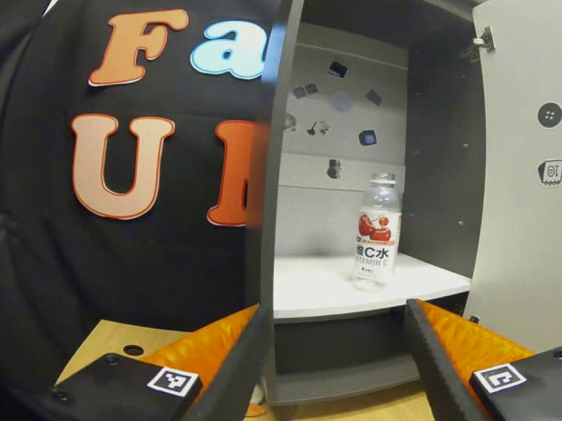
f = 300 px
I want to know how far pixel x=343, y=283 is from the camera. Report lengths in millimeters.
443
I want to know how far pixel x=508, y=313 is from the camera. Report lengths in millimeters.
311
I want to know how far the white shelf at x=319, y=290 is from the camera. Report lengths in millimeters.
415
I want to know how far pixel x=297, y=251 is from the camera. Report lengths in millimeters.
627
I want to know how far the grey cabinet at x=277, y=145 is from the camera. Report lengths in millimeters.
301
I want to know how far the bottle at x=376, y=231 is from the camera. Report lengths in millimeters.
392
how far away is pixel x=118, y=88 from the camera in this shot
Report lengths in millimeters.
672
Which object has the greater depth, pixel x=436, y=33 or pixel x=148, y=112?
pixel x=148, y=112
